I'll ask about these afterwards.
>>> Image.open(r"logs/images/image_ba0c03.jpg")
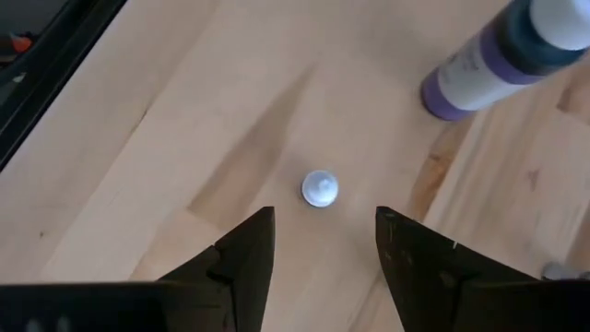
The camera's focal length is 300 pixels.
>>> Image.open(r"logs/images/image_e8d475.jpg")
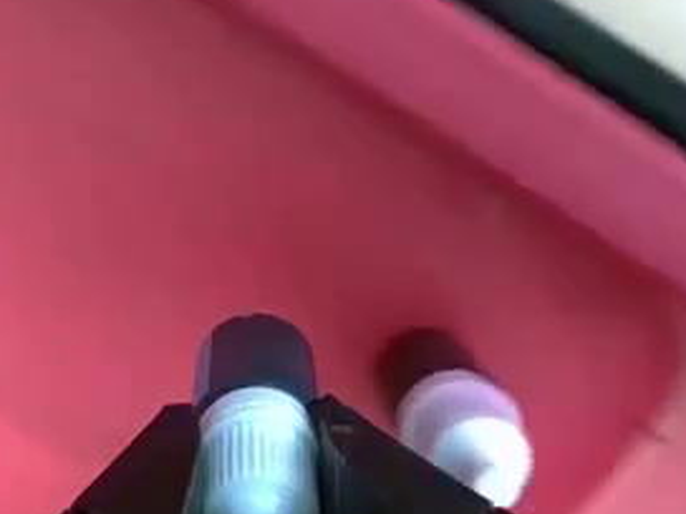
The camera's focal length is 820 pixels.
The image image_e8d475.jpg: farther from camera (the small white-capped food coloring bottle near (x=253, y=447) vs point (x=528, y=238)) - Point (x=528, y=238)
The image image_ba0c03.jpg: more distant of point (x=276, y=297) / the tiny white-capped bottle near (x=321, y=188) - Point (x=276, y=297)
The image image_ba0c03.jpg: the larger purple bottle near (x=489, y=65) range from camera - 13.0 cm
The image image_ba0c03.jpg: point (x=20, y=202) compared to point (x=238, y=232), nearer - Point (x=238, y=232)
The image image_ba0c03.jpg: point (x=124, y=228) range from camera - 16.9 cm
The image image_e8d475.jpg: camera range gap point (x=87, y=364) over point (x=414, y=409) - 2.1 cm
